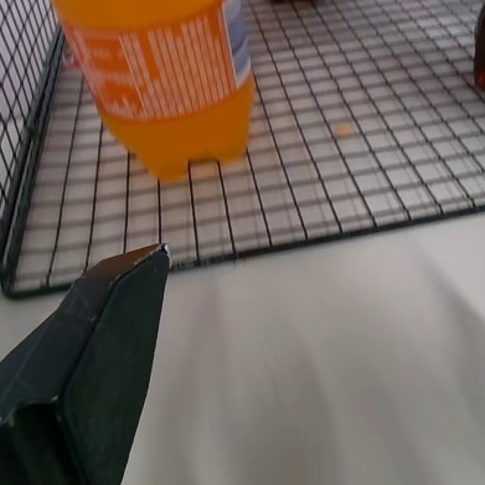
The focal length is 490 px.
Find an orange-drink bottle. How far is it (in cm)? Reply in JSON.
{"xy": [156, 61], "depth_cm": 16.5}
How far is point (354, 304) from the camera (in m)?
0.161
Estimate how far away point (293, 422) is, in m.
0.135
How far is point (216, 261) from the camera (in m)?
0.178
